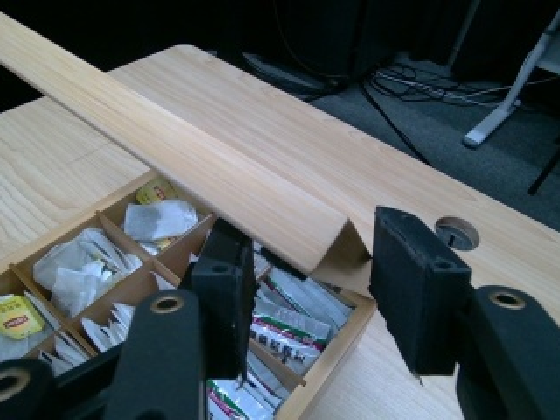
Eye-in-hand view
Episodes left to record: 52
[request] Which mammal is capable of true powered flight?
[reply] The bat
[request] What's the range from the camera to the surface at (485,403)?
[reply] Approximately 64 mm
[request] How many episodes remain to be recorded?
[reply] 52 episodes
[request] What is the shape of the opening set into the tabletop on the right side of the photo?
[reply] Round
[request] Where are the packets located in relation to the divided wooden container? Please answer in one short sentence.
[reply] The packets are in the compartments of the divided wooden container.
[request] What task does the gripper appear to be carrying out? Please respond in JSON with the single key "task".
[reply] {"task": "moving the lid of a compartmented wooden box"}
